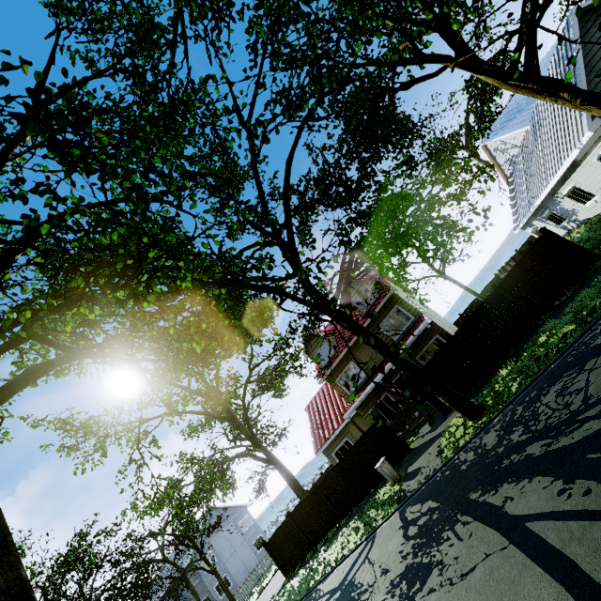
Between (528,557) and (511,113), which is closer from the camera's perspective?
(528,557)

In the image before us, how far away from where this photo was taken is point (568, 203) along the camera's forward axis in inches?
703

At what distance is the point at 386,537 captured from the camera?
9.22m

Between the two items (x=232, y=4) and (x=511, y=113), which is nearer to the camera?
(x=232, y=4)

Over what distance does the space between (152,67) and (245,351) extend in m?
10.9

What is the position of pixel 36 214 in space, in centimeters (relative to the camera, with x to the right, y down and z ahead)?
(-402, -131, 457)

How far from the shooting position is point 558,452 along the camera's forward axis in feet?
17.2

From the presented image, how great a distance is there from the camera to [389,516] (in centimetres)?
1044

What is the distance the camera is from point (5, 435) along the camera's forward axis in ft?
34.9

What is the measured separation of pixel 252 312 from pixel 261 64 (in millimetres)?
7744

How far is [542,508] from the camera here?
457cm

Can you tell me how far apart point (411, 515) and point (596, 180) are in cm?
1713

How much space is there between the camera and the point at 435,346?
730 inches

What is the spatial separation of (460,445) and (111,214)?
37.9ft

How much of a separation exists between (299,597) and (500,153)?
3102 centimetres

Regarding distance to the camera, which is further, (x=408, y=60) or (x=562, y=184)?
(x=562, y=184)

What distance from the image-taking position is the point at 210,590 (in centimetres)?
3338

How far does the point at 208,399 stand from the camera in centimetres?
2002

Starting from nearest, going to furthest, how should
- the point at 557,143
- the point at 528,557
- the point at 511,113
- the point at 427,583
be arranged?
the point at 528,557 < the point at 427,583 < the point at 557,143 < the point at 511,113

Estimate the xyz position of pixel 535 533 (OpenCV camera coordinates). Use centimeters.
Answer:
(338, 335, 432)

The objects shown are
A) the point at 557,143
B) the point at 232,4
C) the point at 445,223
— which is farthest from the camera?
the point at 557,143

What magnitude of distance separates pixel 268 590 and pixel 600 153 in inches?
1235

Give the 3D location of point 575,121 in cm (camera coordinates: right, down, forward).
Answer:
(1101, -717, 1205)
